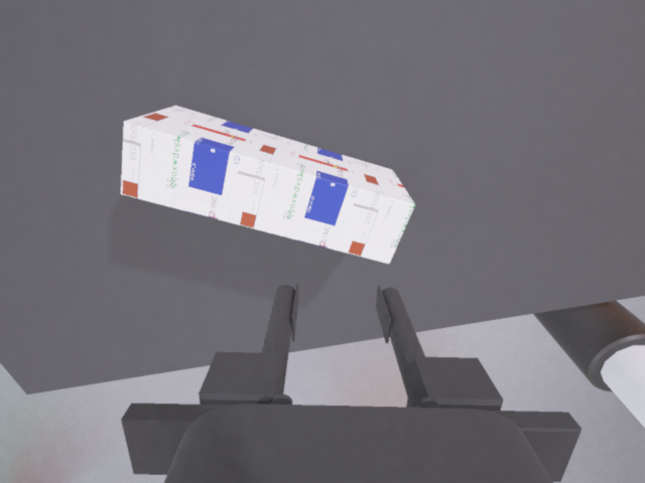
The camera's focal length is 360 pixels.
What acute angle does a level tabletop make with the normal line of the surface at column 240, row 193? about 90°
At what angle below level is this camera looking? about 63°
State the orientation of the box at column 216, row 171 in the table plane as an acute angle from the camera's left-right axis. about 16°
